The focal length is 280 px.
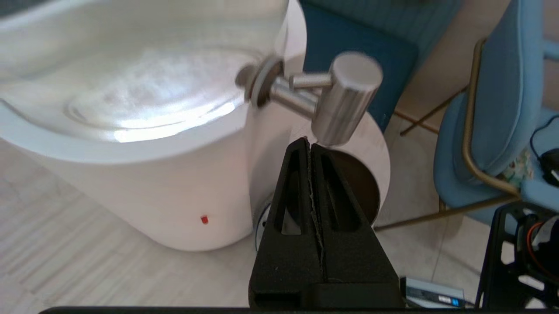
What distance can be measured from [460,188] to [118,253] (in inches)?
32.49

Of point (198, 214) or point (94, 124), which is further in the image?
point (198, 214)

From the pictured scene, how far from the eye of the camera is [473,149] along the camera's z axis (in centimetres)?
65.6

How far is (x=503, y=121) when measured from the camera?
1.831ft

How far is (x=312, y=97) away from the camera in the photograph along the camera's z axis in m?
0.158

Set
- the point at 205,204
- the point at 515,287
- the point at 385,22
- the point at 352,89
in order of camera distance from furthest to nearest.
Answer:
1. the point at 385,22
2. the point at 515,287
3. the point at 205,204
4. the point at 352,89

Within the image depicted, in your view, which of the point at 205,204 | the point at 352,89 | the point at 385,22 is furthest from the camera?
the point at 385,22

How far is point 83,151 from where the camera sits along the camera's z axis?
0.138 meters

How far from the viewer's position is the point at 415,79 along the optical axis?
1.210 metres

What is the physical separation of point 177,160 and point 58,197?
0.322 m

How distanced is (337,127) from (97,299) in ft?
1.085

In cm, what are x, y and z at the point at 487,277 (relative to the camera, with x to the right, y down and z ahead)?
(30.1, 16.7, 41.1)

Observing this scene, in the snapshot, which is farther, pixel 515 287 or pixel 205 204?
pixel 515 287

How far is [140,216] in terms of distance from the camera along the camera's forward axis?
221mm

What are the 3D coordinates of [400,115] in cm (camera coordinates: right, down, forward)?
(59.2, -22.6, 139.8)

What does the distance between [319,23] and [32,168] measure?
971 millimetres

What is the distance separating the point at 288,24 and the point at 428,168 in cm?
130.8

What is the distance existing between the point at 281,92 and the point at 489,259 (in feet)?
1.461

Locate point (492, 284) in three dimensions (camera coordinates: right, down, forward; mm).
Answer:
(301, 173, 400)

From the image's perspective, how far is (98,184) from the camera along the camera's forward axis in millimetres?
161

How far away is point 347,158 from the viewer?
0.254 meters

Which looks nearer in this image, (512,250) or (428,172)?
(512,250)

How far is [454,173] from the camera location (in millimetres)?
818
